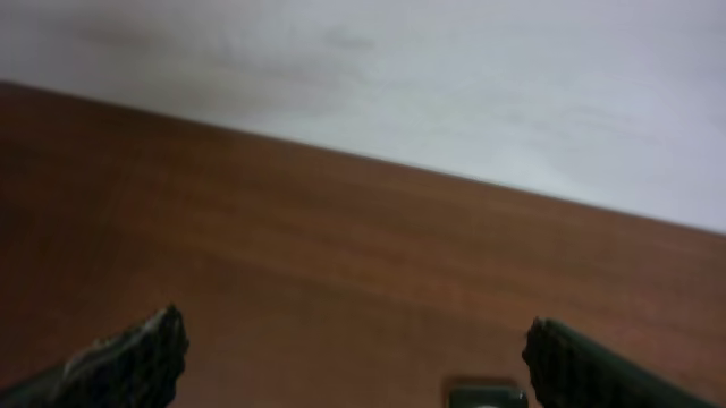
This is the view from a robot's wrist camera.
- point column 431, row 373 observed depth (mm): 344
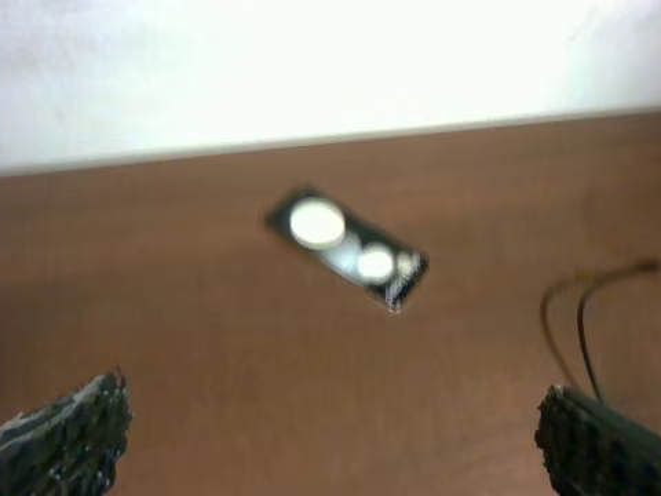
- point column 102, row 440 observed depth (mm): 87
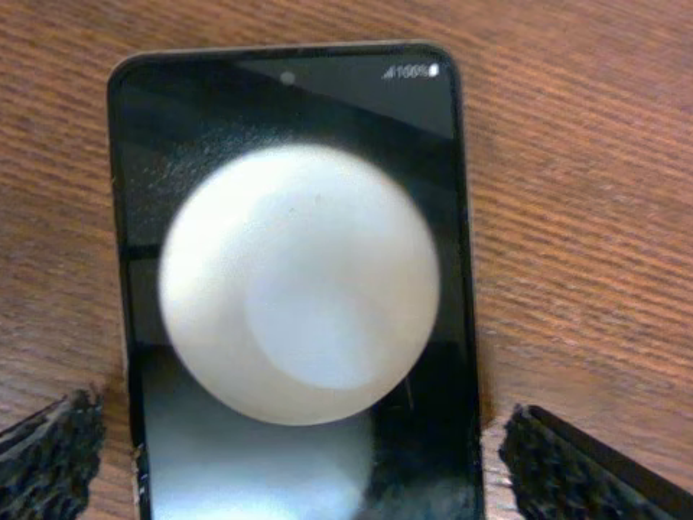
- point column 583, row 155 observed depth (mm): 113
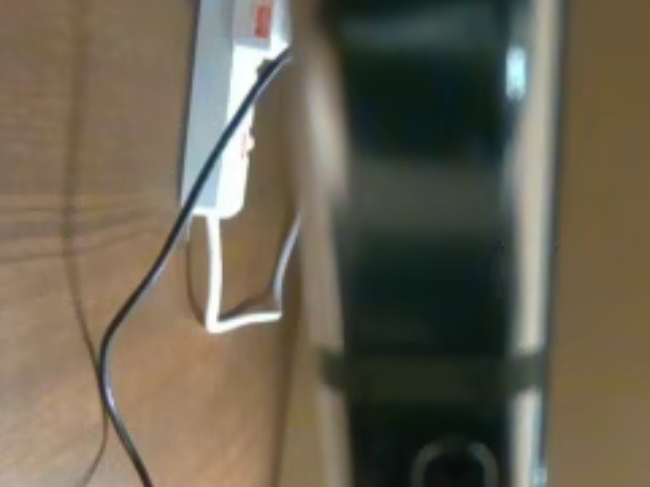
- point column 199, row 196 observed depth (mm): 548
